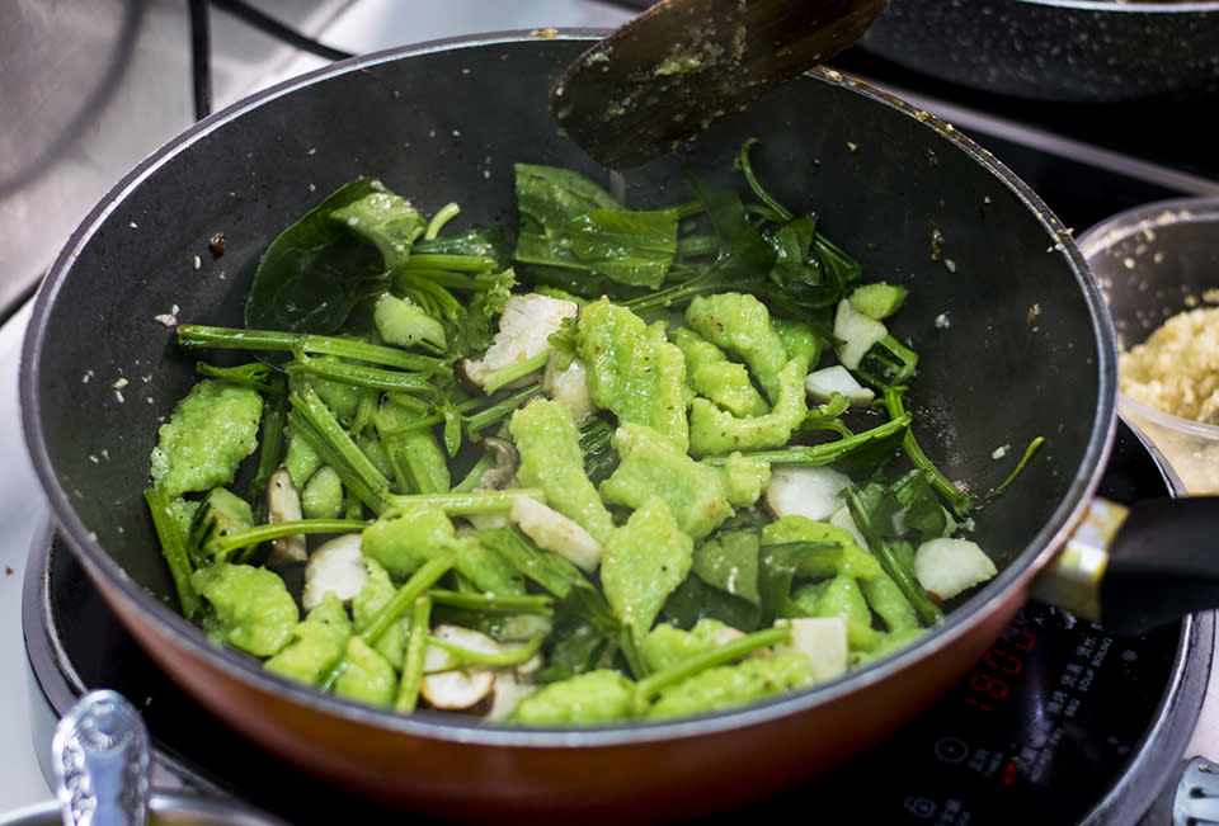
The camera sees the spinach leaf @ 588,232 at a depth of 382 mm.
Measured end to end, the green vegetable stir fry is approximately 210 mm.
